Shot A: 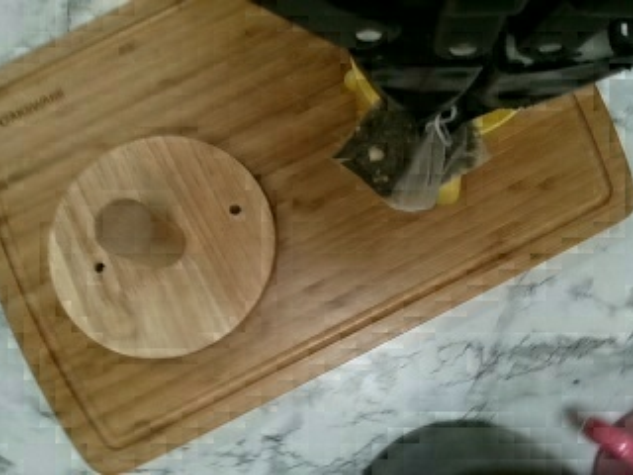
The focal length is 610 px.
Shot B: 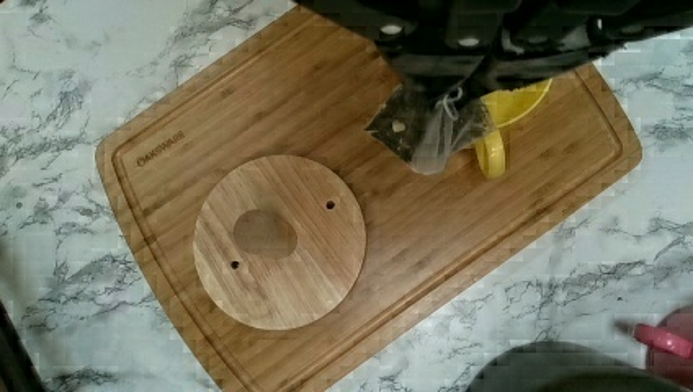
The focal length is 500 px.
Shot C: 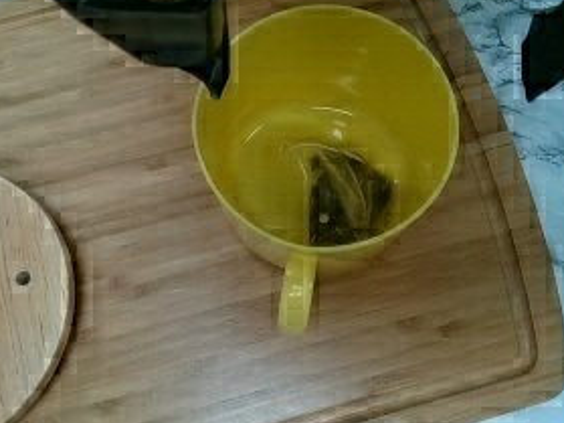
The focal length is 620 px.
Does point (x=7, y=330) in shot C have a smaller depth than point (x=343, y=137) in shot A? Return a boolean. true
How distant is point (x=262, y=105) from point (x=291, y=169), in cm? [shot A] about 5.0 cm
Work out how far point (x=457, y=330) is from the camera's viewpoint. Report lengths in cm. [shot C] about 31.0 cm
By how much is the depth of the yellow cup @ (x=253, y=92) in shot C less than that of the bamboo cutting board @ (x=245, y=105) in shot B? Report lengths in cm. 15.2 cm
